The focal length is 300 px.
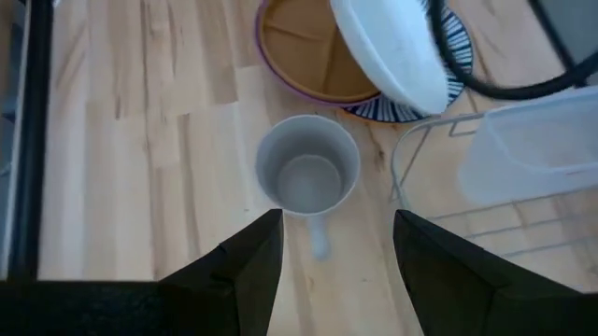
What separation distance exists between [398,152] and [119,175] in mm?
373

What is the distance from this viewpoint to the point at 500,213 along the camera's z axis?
1.199 ft

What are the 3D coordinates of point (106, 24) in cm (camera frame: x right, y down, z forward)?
(-31.3, -23.5, 48.1)

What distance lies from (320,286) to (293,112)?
0.229 metres

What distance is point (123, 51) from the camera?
46.3cm

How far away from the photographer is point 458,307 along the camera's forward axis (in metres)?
0.064

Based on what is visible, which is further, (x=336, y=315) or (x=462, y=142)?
(x=462, y=142)

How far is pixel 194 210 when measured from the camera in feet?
1.262

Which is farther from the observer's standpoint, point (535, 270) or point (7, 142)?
point (7, 142)

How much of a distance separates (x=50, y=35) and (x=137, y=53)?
6.04 inches

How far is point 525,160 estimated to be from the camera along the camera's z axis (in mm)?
250

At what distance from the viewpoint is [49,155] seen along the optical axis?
1.358 ft

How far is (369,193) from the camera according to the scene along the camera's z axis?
0.381 m

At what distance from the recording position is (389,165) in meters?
0.391

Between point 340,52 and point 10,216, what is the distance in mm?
481

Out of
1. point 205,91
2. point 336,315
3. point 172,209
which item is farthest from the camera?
point 205,91

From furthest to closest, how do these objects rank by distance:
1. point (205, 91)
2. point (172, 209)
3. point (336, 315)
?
point (205, 91) → point (172, 209) → point (336, 315)

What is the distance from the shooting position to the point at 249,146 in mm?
408

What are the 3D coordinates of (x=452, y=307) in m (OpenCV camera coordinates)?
(0.033, 0.030, 0.066)

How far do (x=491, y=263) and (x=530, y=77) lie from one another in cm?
47.6

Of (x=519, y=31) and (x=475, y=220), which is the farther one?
(x=519, y=31)

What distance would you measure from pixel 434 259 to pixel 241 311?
0.047m

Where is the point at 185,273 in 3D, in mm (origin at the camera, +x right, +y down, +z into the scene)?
(-24, 21, 63)
